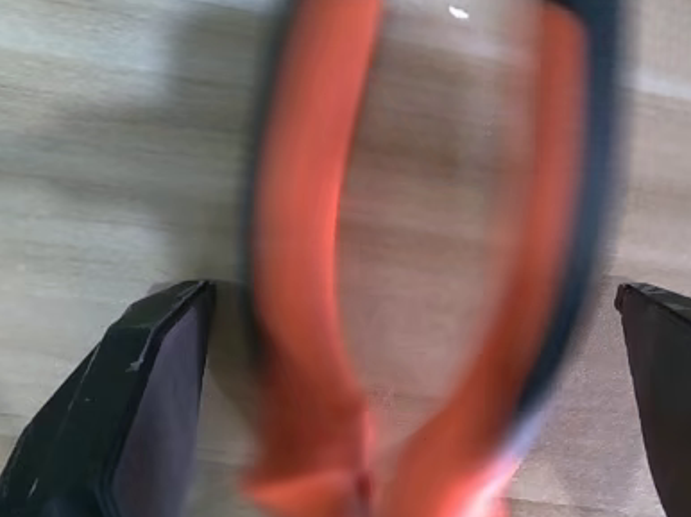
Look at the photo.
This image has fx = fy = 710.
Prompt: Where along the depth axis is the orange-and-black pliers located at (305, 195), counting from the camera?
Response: 0.115 m

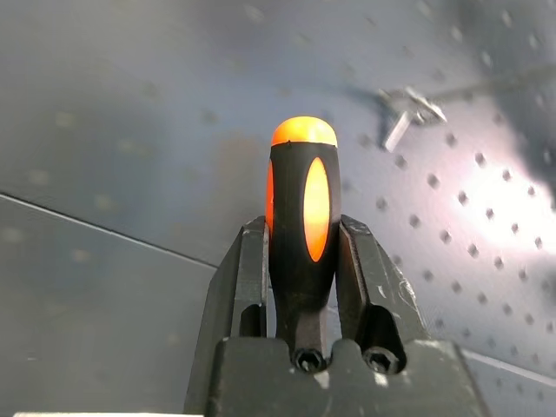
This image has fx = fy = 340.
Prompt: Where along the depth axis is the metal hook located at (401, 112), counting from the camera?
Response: 0.184 m

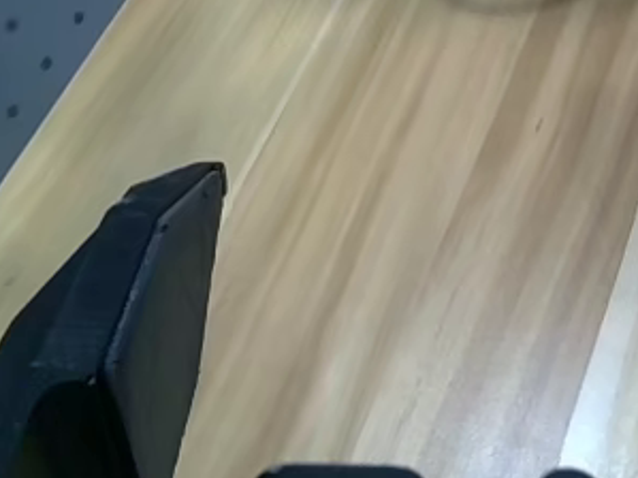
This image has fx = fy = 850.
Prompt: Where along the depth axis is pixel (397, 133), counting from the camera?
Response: 0.300 m

